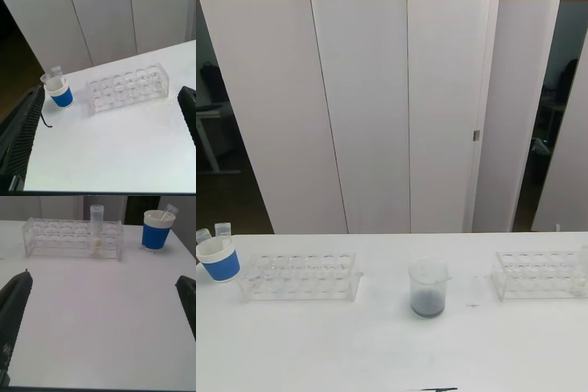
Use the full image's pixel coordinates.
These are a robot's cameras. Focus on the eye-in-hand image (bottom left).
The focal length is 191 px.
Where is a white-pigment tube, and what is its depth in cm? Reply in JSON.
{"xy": [97, 230], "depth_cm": 45.2}
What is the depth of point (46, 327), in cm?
31.3
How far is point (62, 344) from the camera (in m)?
0.289
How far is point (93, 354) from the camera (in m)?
0.276
